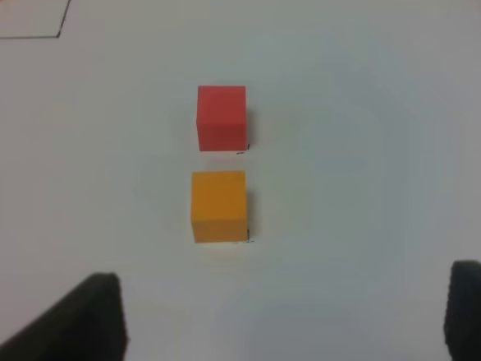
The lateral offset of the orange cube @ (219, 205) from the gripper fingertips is 3cm to the left.
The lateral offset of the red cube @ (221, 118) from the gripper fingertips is 3cm to the left.
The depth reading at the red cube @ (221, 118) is 41cm.
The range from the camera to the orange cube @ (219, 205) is 37cm.
